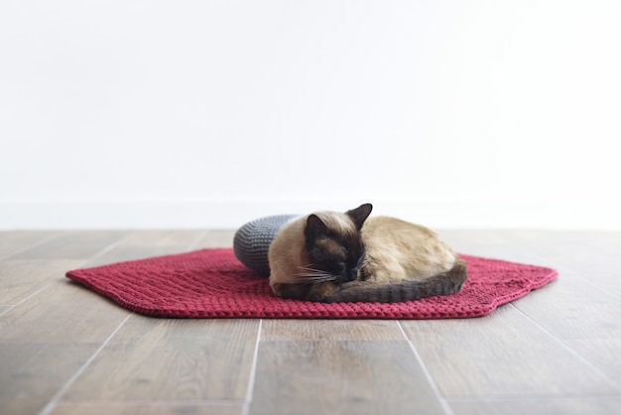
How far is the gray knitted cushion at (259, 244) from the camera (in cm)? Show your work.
Edges: (291, 214), (260, 276)
Actual size ≈ 25.5 cm
Size in pixels = sqrt((291 - 260)^2 + (276 - 214)^2) = 69 px
Focal length ≈ 680 px
Depth = focal length * actual size / size in pixels = 680 * 25.5 / 69 = 251.3 cm
